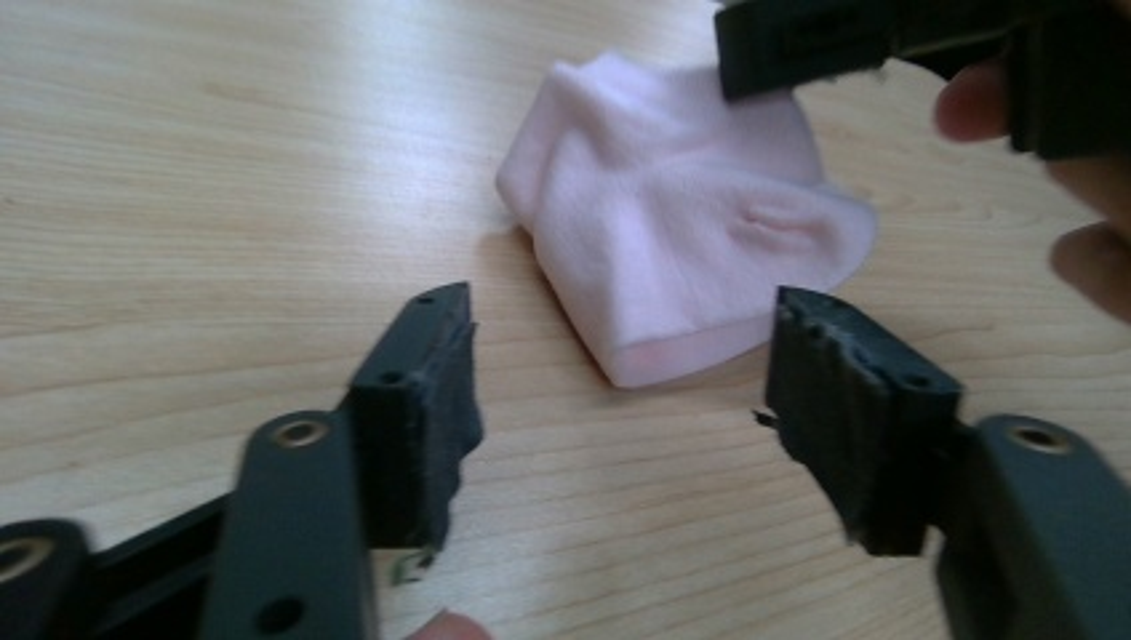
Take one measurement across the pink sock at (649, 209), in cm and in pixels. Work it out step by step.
True span ≈ 8.2 cm
Opposite edges: (550, 278), (798, 107)
Span in pixels = √((798 - 550)² + (278 - 107)²) = 301 px
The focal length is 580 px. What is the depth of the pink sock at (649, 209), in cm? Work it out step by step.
Depth = focal length × true span / span in pixels = 580 × 8.2 / 301 = 15.8 cm
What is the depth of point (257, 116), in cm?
17.2
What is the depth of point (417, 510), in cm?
7.1
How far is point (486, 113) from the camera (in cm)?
22.1
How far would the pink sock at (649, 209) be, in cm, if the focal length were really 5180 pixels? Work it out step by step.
Depth = focal length × true span / span in pixels = 5180 × 8.2 / 301 = 141.1 cm
